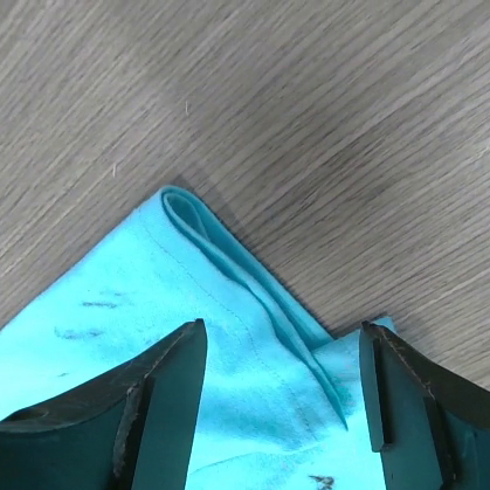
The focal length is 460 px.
**Question:** How big is the gap between the gripper tips and the turquoise cloth at [285, 482]? Roughly is fine. Don't use digits.
**Answer:** ten centimetres

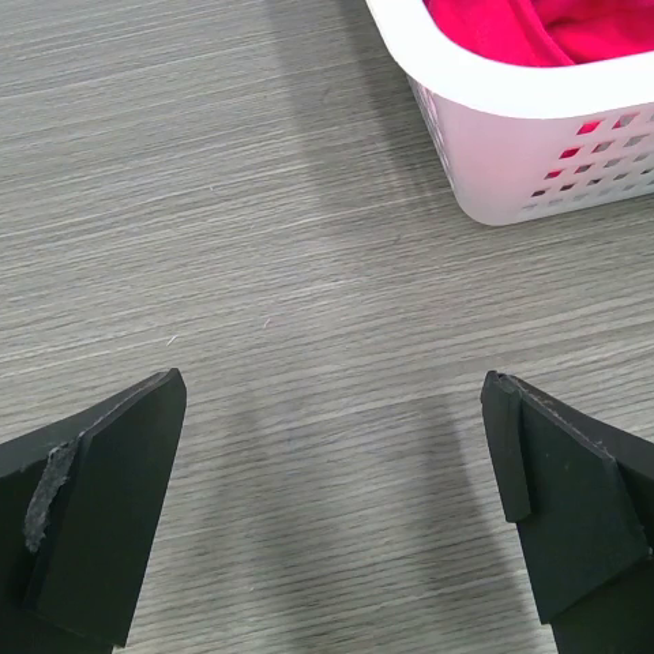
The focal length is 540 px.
**Question:** How big is the gap between the gripper tips and the cloth at [523, 33]? Roughly is fine. Don't use digits.
**Answer:** thirteen centimetres

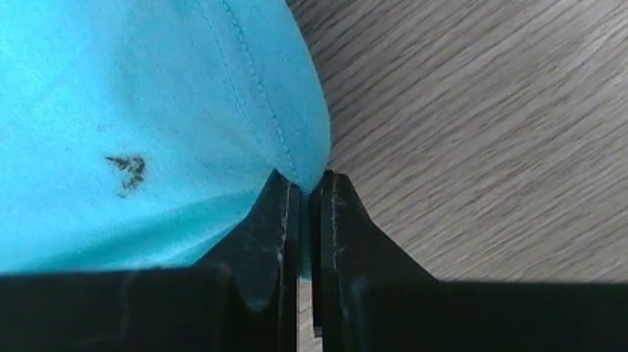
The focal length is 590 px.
**Question:** How big is the gap between the gripper tips and the turquoise cloth at [79, 83]? Roughly is fine. Don't use digits.
**Answer:** seven centimetres

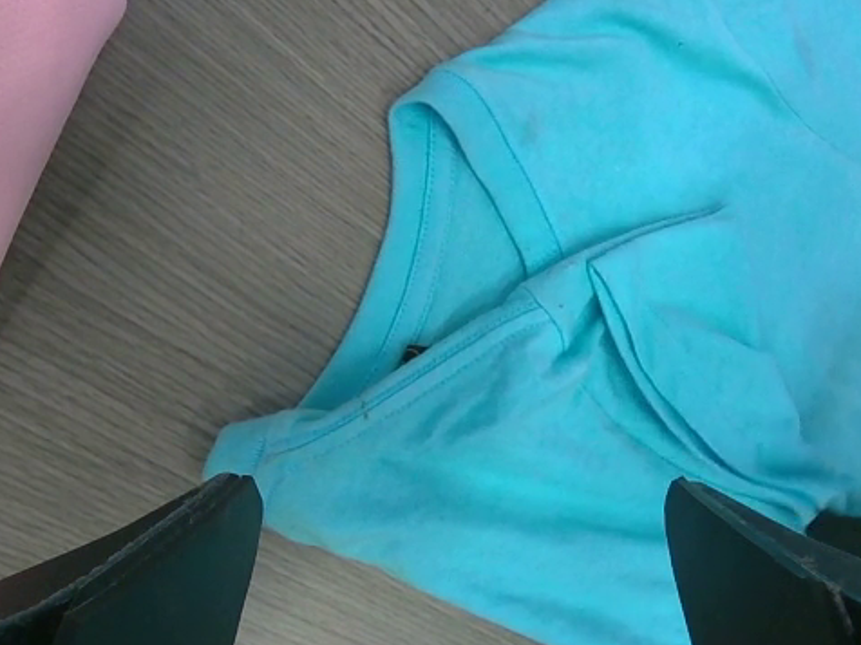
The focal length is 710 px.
**Question:** How big is the gap between the gripper tips and the cloth at [682, 252]? Roughly is fine. Don't use digits.
**Answer:** eighteen centimetres

